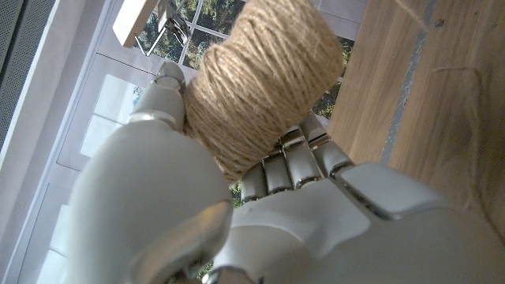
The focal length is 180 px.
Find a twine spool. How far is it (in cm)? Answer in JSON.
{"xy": [269, 72], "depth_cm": 8.3}
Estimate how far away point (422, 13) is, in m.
0.276
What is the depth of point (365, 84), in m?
0.384
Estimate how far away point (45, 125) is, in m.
0.532
